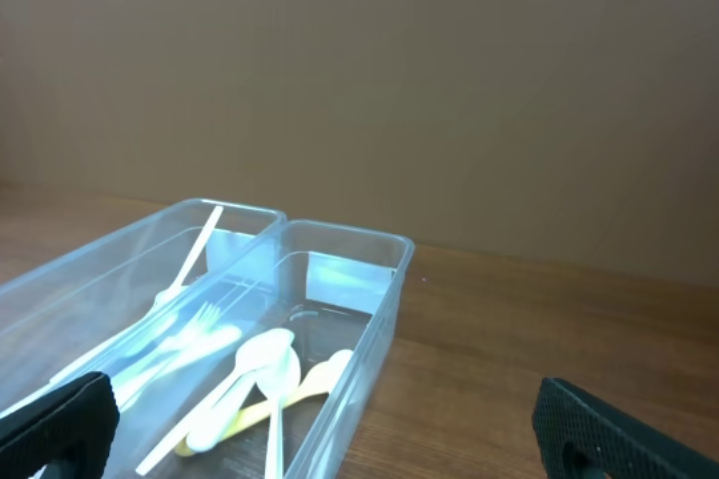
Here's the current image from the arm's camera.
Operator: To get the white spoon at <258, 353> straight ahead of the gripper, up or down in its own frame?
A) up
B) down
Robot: B)
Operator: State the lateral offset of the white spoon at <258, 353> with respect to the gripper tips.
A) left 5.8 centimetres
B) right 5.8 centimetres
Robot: A)
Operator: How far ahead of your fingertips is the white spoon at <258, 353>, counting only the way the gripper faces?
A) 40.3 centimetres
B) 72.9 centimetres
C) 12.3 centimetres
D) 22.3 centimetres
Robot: D)
